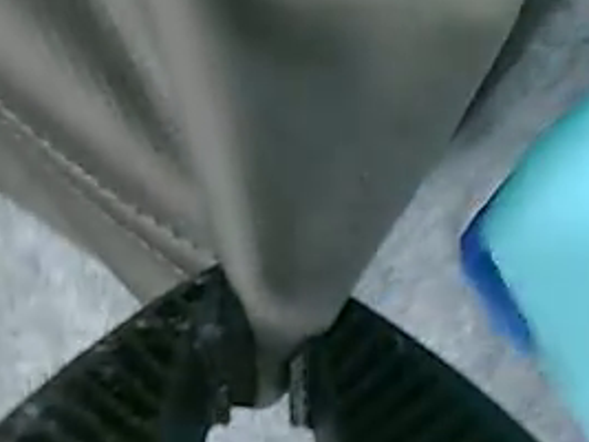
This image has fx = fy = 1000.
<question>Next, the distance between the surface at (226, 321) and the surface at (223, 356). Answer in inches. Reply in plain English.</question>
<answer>It comes to 0.2 in.</answer>
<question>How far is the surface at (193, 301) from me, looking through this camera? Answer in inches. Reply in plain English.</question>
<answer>The surface at (193, 301) sits about 5.1 in away.</answer>
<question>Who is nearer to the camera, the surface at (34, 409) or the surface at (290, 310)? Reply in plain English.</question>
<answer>The surface at (34, 409) is closer.</answer>
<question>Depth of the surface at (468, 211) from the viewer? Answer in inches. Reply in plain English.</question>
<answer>About 8.0 in.</answer>
